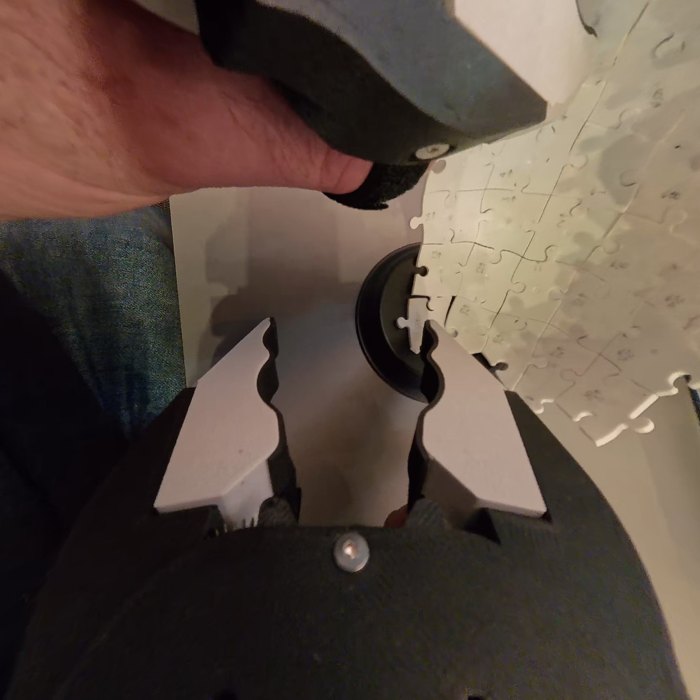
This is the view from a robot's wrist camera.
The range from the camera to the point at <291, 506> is 13.9 cm.
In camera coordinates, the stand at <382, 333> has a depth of 15.2 cm.
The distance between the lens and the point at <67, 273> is 14.4 cm.
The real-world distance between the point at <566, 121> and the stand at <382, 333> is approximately 10.7 cm.
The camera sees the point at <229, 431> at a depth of 7.5 cm.
